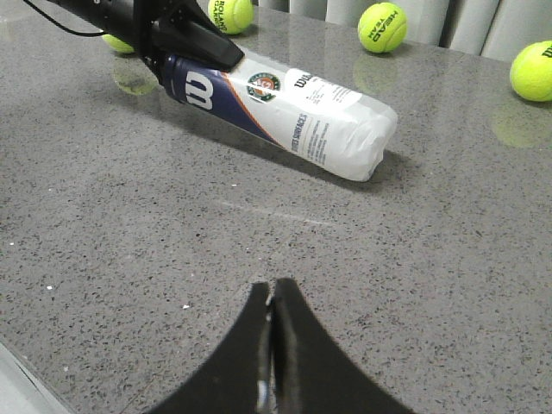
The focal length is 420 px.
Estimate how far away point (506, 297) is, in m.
0.298
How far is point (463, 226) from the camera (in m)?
0.350
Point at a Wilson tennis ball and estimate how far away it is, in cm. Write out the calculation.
Pixel: (382, 25)
Edges: (357, 28), (406, 28)
Size in pixels = 406 − 357 = 49 px
Physical size ≈ 6.5 cm
Depth = focal length × physical size ÷ size in pixels = 420 × 6.5 ÷ 49 = 55.7 cm
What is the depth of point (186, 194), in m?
0.380
